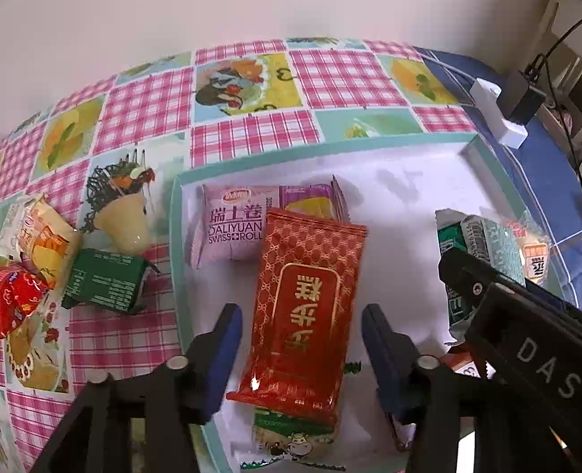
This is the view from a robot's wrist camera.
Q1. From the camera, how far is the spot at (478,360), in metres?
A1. 0.133 m

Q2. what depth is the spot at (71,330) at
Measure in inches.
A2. 6.4 in

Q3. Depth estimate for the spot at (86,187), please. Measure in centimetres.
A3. 22.1 cm

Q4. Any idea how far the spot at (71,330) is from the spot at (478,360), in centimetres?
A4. 30.1 cm

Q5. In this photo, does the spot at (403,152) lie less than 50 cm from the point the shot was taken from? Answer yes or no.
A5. yes

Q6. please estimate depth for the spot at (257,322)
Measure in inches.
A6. 5.4 in

